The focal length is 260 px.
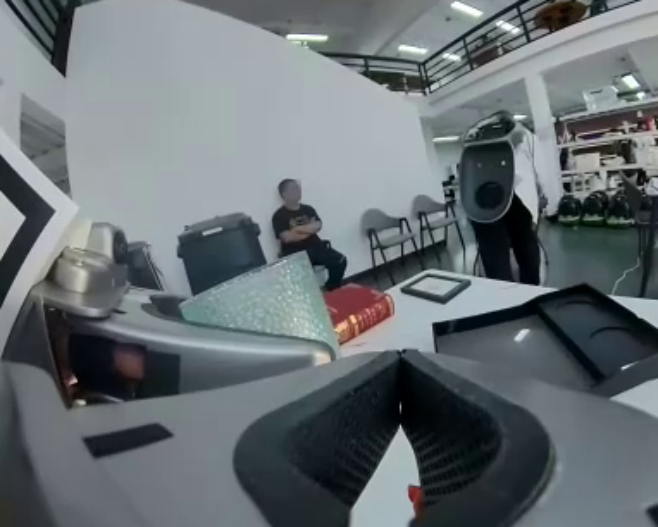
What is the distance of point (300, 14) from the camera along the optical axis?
4088 mm

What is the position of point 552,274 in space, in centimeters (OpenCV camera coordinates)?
(185.4, 16.0, 169.5)

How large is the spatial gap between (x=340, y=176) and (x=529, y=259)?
2040mm

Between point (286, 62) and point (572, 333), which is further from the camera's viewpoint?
point (286, 62)

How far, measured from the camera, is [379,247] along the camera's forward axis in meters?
2.661

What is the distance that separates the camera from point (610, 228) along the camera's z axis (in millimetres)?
1916

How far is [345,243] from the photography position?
9.143 ft

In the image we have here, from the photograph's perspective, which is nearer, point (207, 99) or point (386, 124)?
point (207, 99)

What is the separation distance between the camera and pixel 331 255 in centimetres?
234.7

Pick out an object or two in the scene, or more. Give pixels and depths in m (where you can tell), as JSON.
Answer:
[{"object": "tray", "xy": [572, 338], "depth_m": 0.256}, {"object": "cup", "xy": [260, 298]}]

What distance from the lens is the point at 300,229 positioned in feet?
7.951

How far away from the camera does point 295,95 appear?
7.866ft

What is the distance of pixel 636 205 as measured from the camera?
1.024 m

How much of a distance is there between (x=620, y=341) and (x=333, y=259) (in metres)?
2.153

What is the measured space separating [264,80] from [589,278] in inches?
136.53

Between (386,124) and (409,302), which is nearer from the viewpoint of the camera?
(409,302)

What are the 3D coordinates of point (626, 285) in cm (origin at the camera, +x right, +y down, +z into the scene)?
(204.5, 25.2, 110.0)

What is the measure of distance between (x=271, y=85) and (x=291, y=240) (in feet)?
5.116
